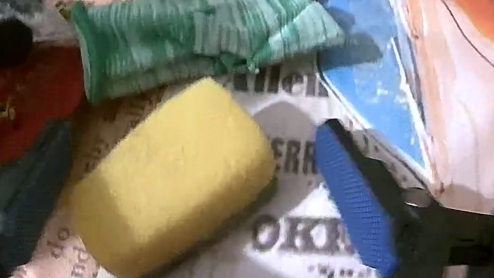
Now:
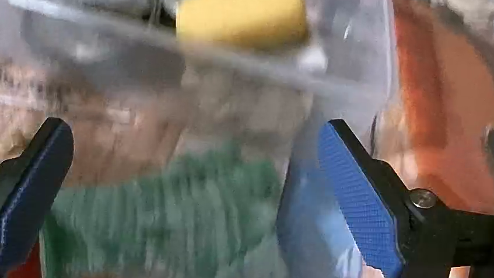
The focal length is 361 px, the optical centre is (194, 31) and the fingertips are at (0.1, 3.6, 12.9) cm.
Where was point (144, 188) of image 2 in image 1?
out of view
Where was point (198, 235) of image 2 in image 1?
[242, 9]
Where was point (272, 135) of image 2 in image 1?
out of view
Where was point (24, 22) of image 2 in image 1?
out of view
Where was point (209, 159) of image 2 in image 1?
out of view
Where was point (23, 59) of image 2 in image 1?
out of view
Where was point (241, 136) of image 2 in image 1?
out of view
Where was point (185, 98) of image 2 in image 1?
out of view
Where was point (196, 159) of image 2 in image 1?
out of view
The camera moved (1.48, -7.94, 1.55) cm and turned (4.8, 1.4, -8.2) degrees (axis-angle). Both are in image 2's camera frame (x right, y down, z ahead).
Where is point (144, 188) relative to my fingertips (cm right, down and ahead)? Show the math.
Same point in image 1: out of view, so can't triangulate
Depth ~ 15.4 cm
Right of the camera ~ -2.3 cm
Down from the camera ~ 7.2 cm
Offset = (right, down, depth) - fingertips = (-2.3, 7.2, 15.4) - (0.1, 3.6, 12.9) = (-2.4, 3.6, 2.5) cm
Between the fingers? no
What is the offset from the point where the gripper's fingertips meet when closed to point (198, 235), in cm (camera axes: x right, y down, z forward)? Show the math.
Same point in image 1: (242, 9)
Lens distortion: too large to triangulate
Depth ~ 13.4 cm
Right of the camera ~ 0.1 cm
Down from the camera ~ 8.5 cm
Offset = (right, down, depth) - fingertips = (0.1, 8.5, 13.4) - (0.1, 3.6, 12.9) = (0.0, 4.9, 0.5) cm
Between the fingers? no
